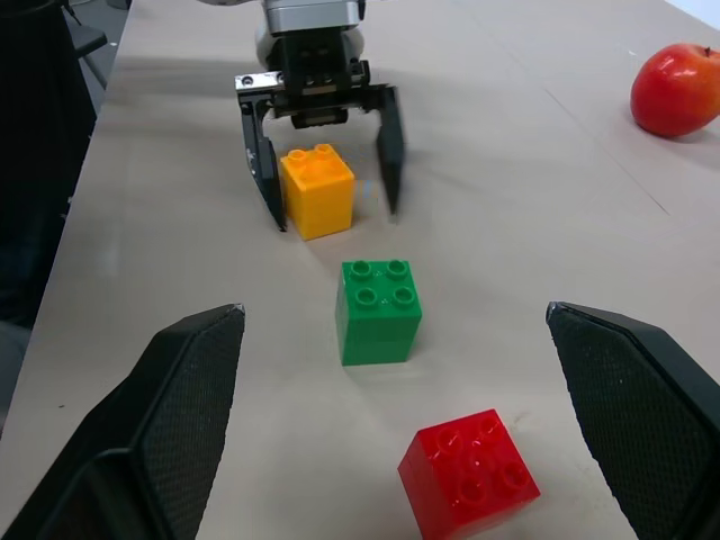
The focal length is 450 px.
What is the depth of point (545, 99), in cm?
40.9
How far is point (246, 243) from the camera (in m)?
0.241
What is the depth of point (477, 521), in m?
0.132
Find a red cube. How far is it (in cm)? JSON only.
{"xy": [467, 474], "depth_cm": 13.6}
